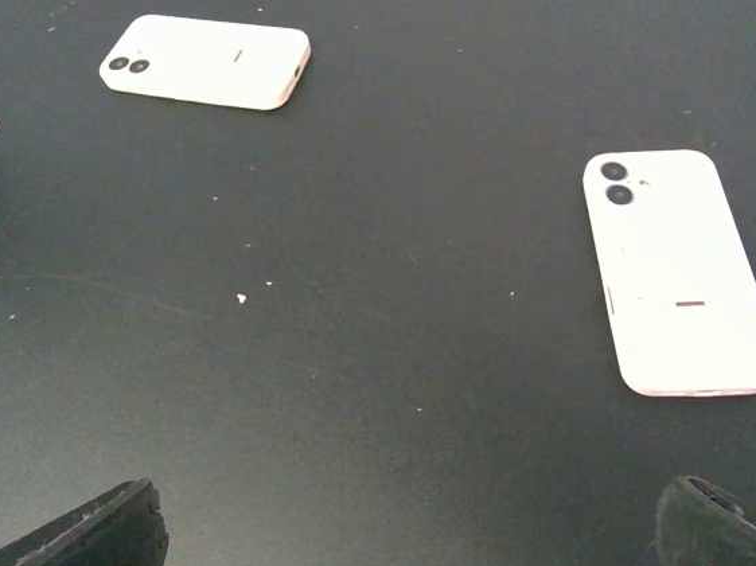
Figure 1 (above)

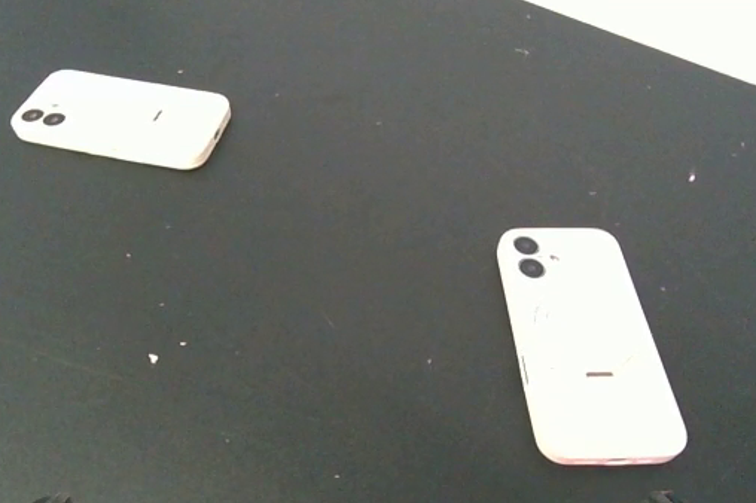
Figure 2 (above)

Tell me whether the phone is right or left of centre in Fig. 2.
Right.
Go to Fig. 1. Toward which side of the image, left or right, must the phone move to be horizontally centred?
Left.
